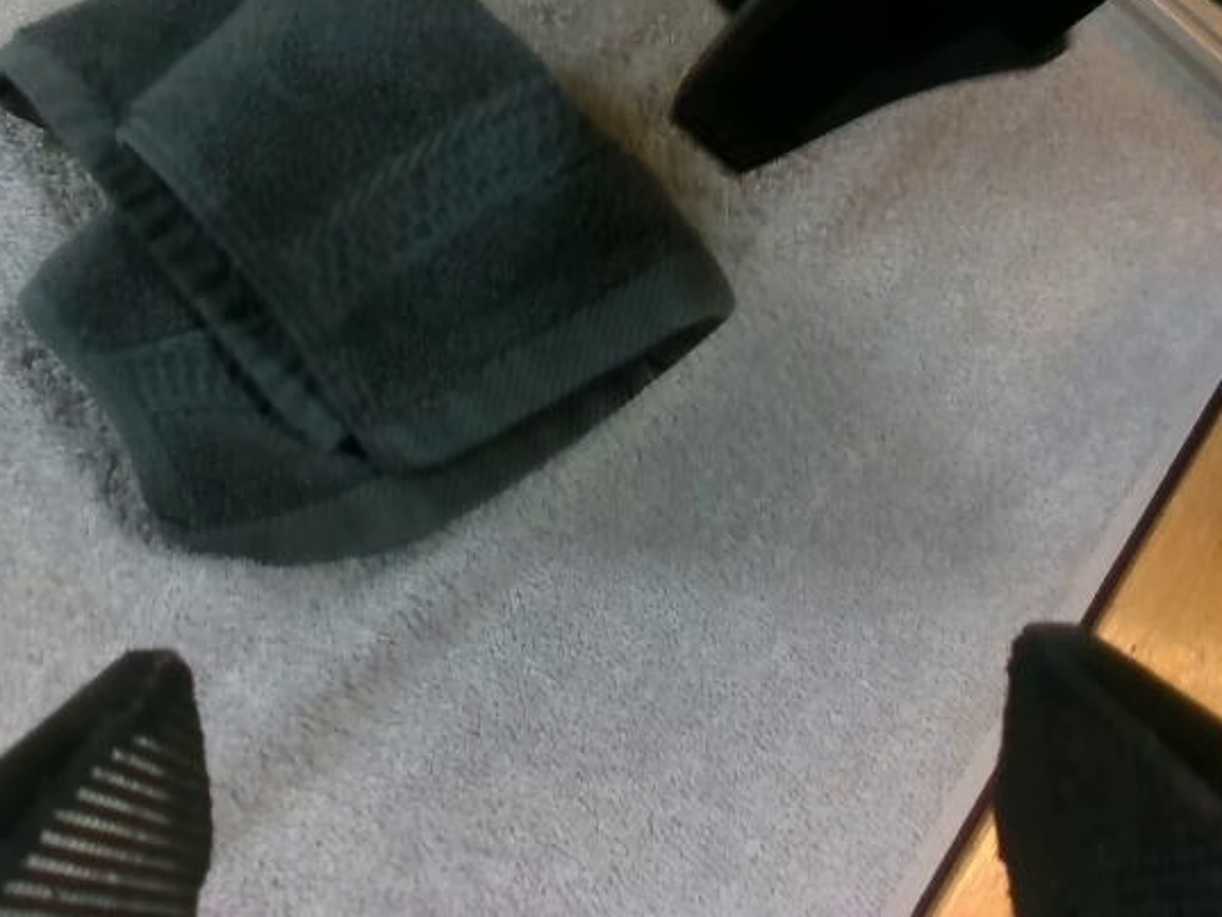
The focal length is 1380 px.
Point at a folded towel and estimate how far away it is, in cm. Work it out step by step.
Position in the image: (360, 224)
Opposite edges: (45, 337), (562, 89)
Apparent span = √((562 − 45)² + (337 − 89)²) = 573 px
Physical span ≈ 14.3 cm
Depth = focal length × physical span ÷ apparent span = 1380 × 14.3 ÷ 573 = 34.4 cm
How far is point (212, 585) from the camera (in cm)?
32.7
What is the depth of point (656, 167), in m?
0.43
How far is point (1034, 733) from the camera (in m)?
0.09
